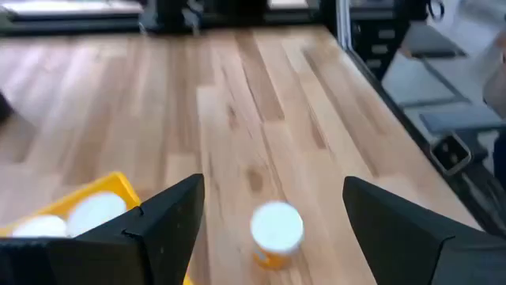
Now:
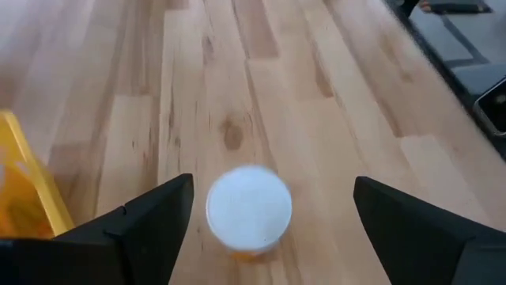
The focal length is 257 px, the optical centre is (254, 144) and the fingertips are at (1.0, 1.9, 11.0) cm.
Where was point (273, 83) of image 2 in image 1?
[282, 140]
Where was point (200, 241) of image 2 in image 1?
[240, 258]
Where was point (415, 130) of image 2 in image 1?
[389, 171]
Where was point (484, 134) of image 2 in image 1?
[439, 173]
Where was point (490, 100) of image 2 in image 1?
[440, 149]
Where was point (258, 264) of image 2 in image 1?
[281, 272]
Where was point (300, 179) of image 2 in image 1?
[307, 209]
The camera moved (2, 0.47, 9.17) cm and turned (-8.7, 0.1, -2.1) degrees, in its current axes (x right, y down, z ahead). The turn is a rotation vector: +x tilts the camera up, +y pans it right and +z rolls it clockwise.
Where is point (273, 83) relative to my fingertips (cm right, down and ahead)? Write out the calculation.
Match in image 1: (282, 140)
Lens distortion: small
Without the rotation = (282, 140) rotated by (8.7, -0.1, 2.1) degrees = (283, 102)
Parallax in y = 102 - 83 = 19 px
Pixels from centre = 102 - 144 = -42 px
Depth = (focal length × move down - pixels from centre × move ahead) / parallax = (257 × 0.47 - (-42) × 9.17) / 19 = (120.79 - (-385.14)) / 19 = 505.93 / 19 = 26.6 cm
Right of the camera = (x - centre x) × depth / focal length = (273 - 254) × 26.6 / 257 = 2.0 cm
Down from the camera = (y - centre y) × depth / focal length = (83 - 144) × 26.6 / 257 = -6.3 cm
Offset = (right, down, depth) - fingertips = (2.0, -6.3, 26.6) - (1.0, 1.9, 11.0) = (1.0, -8.2, 15.6) cm
Between the fingers? no
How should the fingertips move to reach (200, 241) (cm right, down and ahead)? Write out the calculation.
Match in image 1: (240, 258)
Lens distortion: small
Without the rotation = (240, 258) rotated by (8.7, -0.1, 2.1) degrees = (237, 213)
Parallax in x = 237 - 200 = 37 px
Pixels from centre = 237 - 254 = -17 px
Depth = (focal length × move right - pixels from centre × move ahead) / parallax = (257 × 2 - (-17) × 9.17) / 37 = (514 - (-155.89)) / 37 = 669.89 / 37 = 18.1 cm
Right of the camera = (x - centre x) × depth / focal length = (200 - 254) × 18.1 / 257 = -3.8 cm
Down from the camera = (y - centre y) × depth / focal length = (241 - 144) × 18.1 / 257 = 6.8 cm
Offset = (right, down, depth) - fingertips = (-3.8, 6.8, 18.1) - (1.0, 1.9, 11.0) = (-4.8, 4.9, 7.1) cm
Between the fingers? no
